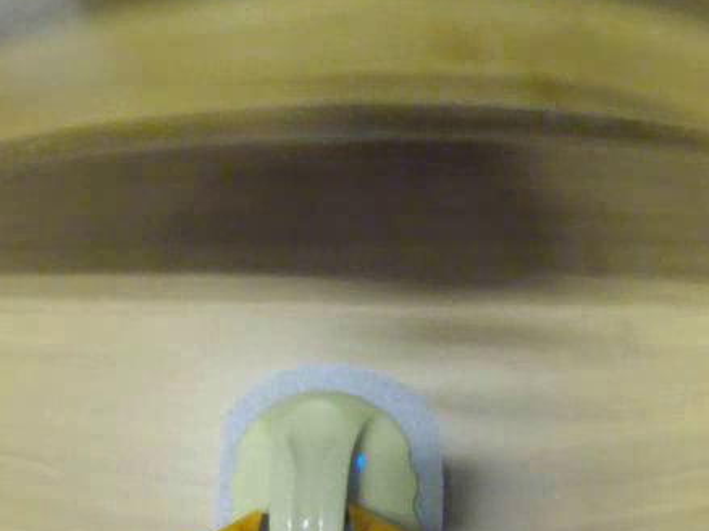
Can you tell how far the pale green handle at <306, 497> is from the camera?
~4.9 inches
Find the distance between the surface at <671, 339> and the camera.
~8.3 inches
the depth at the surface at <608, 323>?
~8.5 inches
